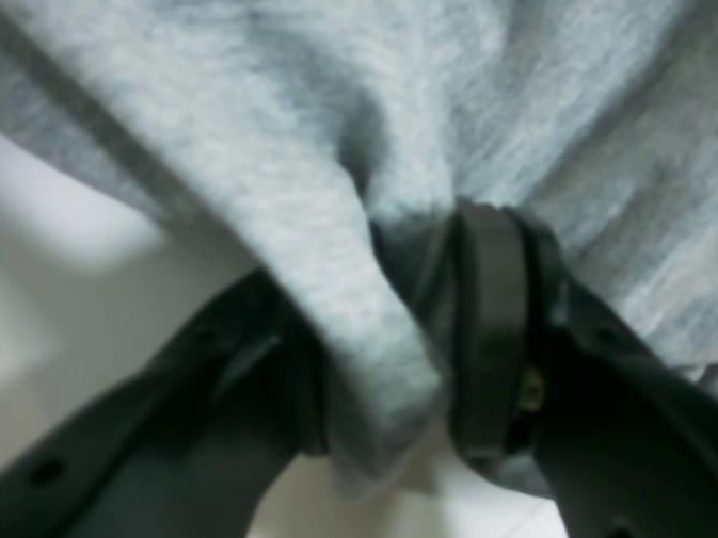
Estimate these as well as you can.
> As seen in the photo, which lies farther from the camera: the surface at (78, 426) or the surface at (283, 257)?
The surface at (283, 257).
> Which has more distance from the camera: the surface at (143, 528) or the surface at (371, 286)?
The surface at (371, 286).
> Which sits closer to the camera, the surface at (696, 288) or the surface at (232, 430), in this frame?
The surface at (232, 430).
> For the log: distance between the surface at (283, 257) and the surface at (143, 528)? (in cm)
4.1 cm.
> How far back from the lens is the surface at (333, 79)? (in cm)
10.2 cm.
